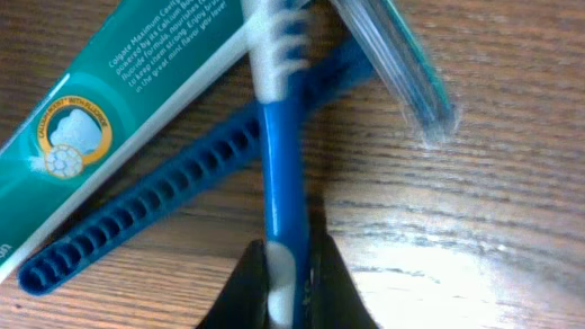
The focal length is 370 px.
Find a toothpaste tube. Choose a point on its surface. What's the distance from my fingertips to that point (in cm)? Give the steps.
Where the fingertips would meet: pixel (275, 259), depth ≈ 9.5 cm
Toothpaste tube: pixel (168, 42), depth ≈ 7.8 cm
Forward = object depth - fingertip depth = 7.8 - 9.5 = -1.7 cm
Right of the fingertips ≈ -2.3 cm
Down from the fingertips ≈ -5.3 cm
Total distance = √(forward² + right² + down²) = √((-1.7)² + (-2.3)² + (-5.3)²) = 6.0 cm
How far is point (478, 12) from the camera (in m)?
0.09
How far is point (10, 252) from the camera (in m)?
0.09
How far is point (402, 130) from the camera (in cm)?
9.3
